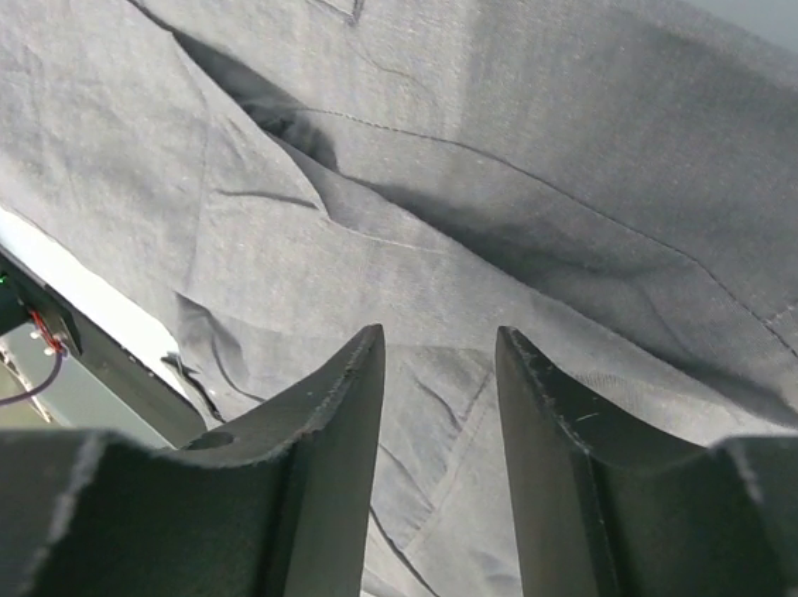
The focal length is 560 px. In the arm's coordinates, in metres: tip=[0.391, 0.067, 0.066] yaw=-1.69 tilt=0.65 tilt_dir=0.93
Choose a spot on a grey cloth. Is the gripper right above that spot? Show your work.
Grey cloth: pixel (304, 137)
Spot straight below the gripper: (519, 255)
Gap right in the picture ≈ -0.088 m
Gap up in the picture ≈ 0.024 m
Picture right, in the arm's axes = (cos(yaw), sin(yaw)) = (cos(-1.69), sin(-1.69)) = (-0.119, -0.993)
Picture up, in the arm's axes = (-sin(yaw), cos(yaw)) = (0.993, -0.119)
Move = gap right × picture right + gap up × picture up = -0.088 × (-0.119, -0.993) + 0.024 × (0.993, -0.119) = (0.034, 0.085) m
New position = tip + move = (0.391, 0.067) + (0.034, 0.085) = (0.425, 0.152) m
Distance to move = √(0.034² + 0.085²) = 0.092 m
Lined up (within 0.02 m)? 0.092 ≥ 0.02, so no
